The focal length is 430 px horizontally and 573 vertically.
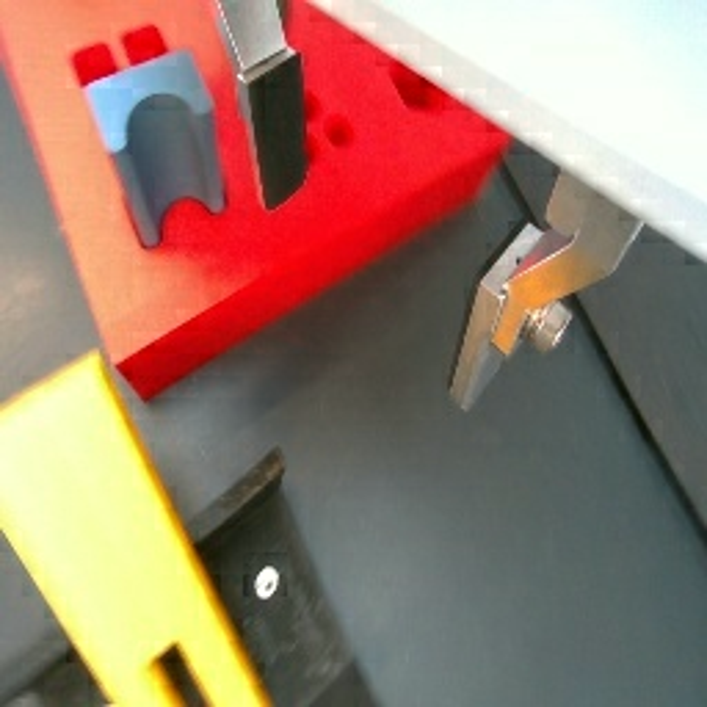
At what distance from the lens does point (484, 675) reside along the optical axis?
0.719 feet

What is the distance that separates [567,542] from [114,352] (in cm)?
24.6

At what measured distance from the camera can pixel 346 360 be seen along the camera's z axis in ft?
0.807

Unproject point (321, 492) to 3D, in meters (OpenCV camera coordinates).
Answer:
(-0.012, 0.055, 0.226)

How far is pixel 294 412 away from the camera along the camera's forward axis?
23.4 cm

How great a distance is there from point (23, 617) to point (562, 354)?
30.6cm

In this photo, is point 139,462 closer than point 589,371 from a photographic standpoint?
Yes

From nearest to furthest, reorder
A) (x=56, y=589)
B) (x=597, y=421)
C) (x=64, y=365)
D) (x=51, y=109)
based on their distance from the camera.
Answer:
(x=56, y=589), (x=51, y=109), (x=64, y=365), (x=597, y=421)

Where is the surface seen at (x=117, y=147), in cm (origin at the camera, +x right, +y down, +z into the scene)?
(-7.7, -5.2, 14.4)

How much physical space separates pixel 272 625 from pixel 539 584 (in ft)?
0.478

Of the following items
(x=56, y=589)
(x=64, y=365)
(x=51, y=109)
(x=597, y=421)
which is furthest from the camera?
(x=597, y=421)

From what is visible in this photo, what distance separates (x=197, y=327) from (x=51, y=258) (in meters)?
0.103

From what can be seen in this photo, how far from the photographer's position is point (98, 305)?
0.589 feet

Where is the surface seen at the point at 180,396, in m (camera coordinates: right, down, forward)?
(-0.086, 0.017, 0.225)

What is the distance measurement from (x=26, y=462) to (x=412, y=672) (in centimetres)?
18.3

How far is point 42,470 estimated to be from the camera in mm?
120

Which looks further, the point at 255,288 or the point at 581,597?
the point at 581,597

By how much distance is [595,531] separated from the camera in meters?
0.248

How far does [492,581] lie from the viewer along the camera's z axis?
23.1cm

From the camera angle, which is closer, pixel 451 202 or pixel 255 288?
pixel 255 288

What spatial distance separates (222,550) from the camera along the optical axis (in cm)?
20.5

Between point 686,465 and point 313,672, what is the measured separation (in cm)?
23.3

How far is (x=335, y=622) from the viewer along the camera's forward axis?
8.13 inches
